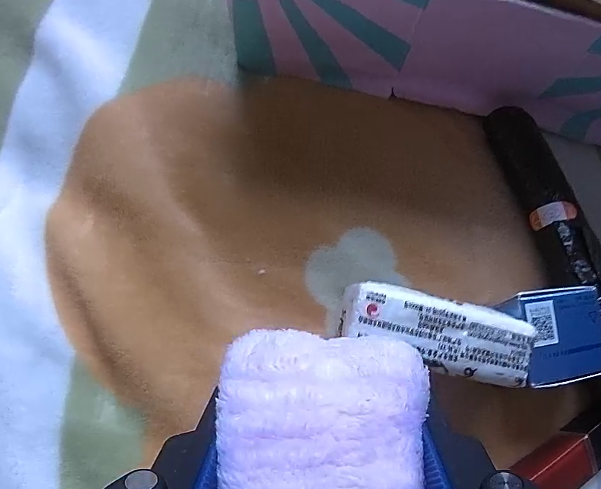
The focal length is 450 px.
Q: Please tell me the depth of the open pink cardboard box at (468,52) as seen from the camera. Give it in millimeters. If something is missing from the image, reply null.
A: approx. 175 millimetres
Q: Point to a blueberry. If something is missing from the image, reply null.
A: null
Q: What's the camera depth reading for the blue carton at (570,335) in millimeters? If something is missing from the image, reply null.
A: approx. 131 millimetres
Q: The white tissue pack at (432,335) or the point at (88,236): which one is nearer the camera? If something is missing from the image, reply null.
A: the white tissue pack at (432,335)
